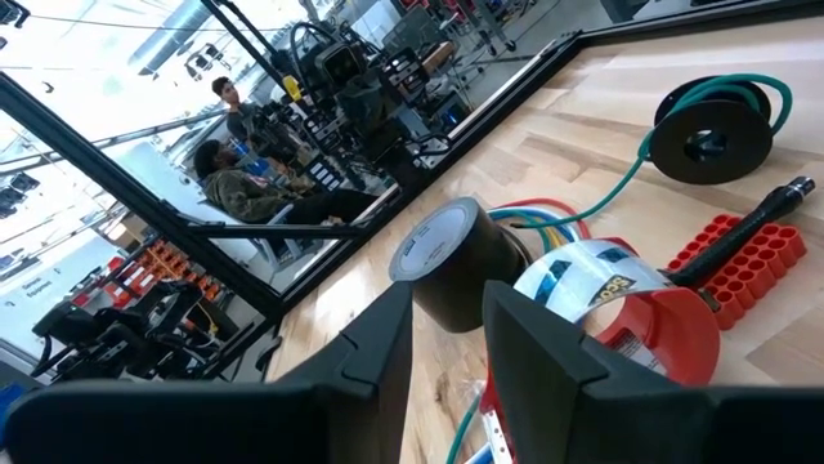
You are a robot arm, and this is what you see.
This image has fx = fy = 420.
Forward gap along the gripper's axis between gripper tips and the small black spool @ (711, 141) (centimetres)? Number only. 18.7
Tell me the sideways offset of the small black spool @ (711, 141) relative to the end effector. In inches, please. 7.6 to the right
